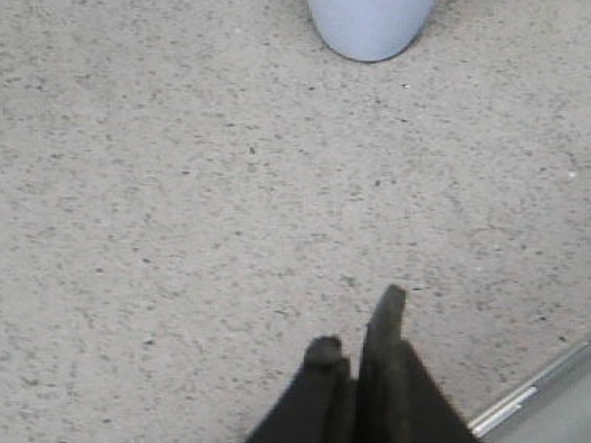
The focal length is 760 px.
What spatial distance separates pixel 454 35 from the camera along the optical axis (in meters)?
0.41

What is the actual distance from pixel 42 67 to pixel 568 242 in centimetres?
27.1

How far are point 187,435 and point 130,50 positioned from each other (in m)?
0.20

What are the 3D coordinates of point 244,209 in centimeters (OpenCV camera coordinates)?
(-2.4, -0.5, 35.9)

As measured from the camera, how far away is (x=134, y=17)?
0.41 metres

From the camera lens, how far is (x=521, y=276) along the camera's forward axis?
34.2 centimetres

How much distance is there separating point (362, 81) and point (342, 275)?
0.354 feet

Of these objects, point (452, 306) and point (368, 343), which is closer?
point (368, 343)

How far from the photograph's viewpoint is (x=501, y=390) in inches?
12.60

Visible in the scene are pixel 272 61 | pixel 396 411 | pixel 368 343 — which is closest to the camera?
pixel 396 411

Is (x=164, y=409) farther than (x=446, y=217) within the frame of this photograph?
No

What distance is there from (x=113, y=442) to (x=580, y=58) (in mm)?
296

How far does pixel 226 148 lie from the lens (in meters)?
0.37

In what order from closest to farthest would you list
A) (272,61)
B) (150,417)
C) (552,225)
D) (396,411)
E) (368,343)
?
(396,411) < (368,343) < (150,417) < (552,225) < (272,61)

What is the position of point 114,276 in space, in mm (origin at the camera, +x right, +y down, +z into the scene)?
(-78, 24, 345)

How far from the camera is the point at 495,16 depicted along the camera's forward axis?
0.41m

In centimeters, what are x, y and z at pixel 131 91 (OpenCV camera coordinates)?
(-8.0, -6.5, 39.0)

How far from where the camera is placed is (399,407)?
3.64 inches

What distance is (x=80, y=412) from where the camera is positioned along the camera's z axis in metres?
0.32

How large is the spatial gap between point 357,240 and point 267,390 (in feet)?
0.26

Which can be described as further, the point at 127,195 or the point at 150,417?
the point at 127,195

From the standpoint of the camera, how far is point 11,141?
377 millimetres

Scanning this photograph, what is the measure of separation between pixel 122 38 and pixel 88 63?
22 mm
